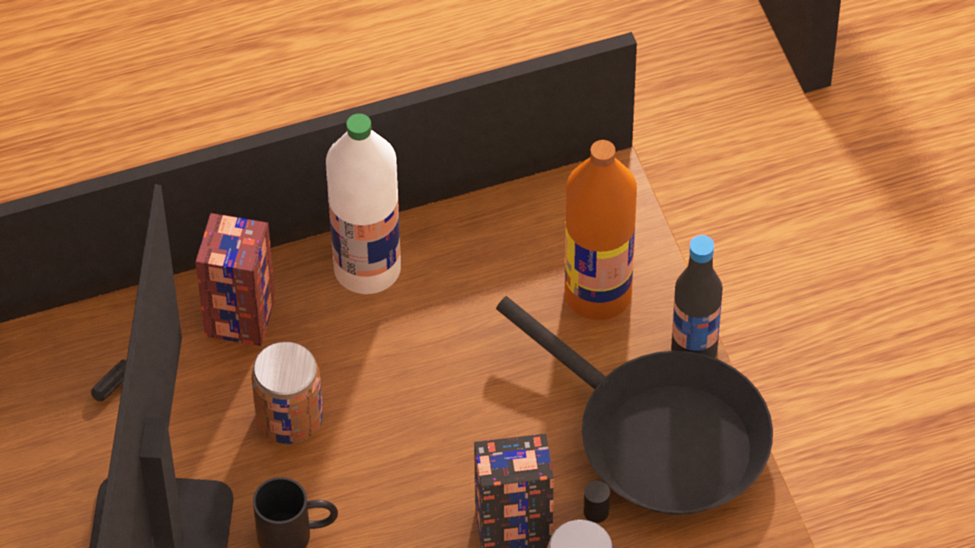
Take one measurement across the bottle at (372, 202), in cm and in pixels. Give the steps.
True span ~ 8.7 cm
Edges: (329, 205), (398, 201)
Span in pixels = sqrt((398 - 329)**2 + (205 - 201)**2) = 69 px
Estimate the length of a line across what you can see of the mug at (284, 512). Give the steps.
True span ~ 10.7 cm
Edges: (254, 512), (337, 512)
Span in pixels = 337 - 254 = 83 px
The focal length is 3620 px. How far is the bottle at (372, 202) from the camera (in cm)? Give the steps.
Depth = focal length * true span / span in pixels = 3620 * 8.7 / 69 = 456.4 cm
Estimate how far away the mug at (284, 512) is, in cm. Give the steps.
Depth = focal length * true span / span in pixels = 3620 * 10.7 / 83 = 466.7 cm
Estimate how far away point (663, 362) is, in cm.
460.1
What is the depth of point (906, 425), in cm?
561.8
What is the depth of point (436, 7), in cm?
609.4
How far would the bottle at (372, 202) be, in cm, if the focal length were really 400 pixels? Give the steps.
Depth = focal length * true span / span in pixels = 400 * 8.7 / 69 = 50.4 cm
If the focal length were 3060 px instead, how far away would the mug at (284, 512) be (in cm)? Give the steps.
Depth = focal length * true span / span in pixels = 3060 * 10.7 / 83 = 394.5 cm
